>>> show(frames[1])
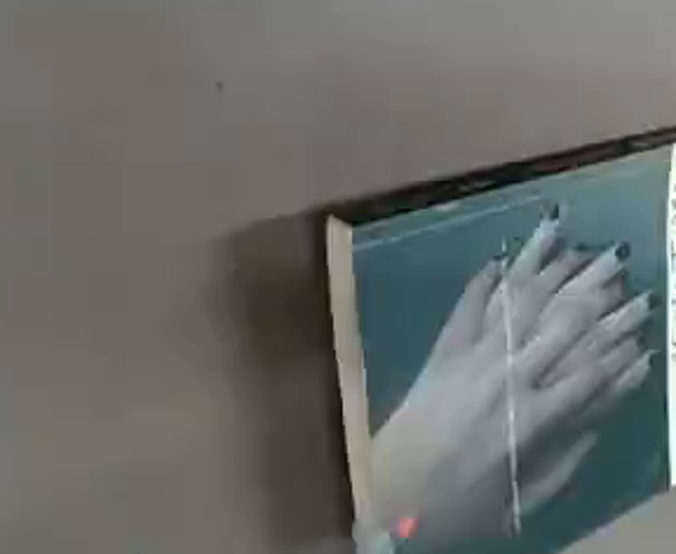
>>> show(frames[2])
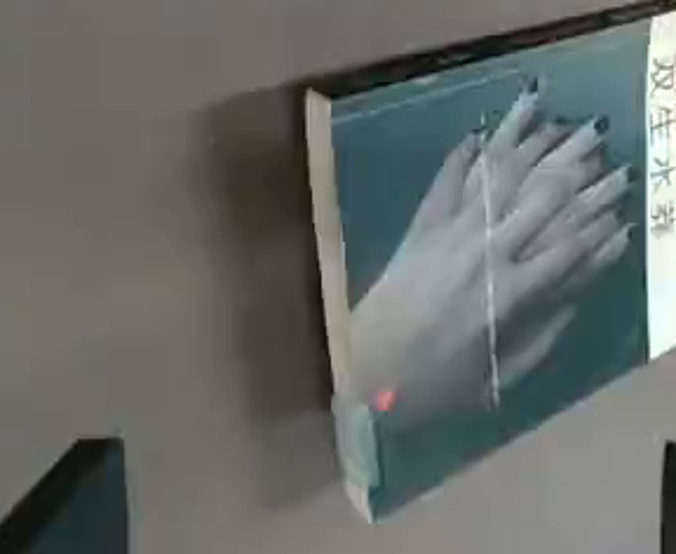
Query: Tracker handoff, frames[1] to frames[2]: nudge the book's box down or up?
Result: Up
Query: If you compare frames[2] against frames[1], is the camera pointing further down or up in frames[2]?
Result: Down
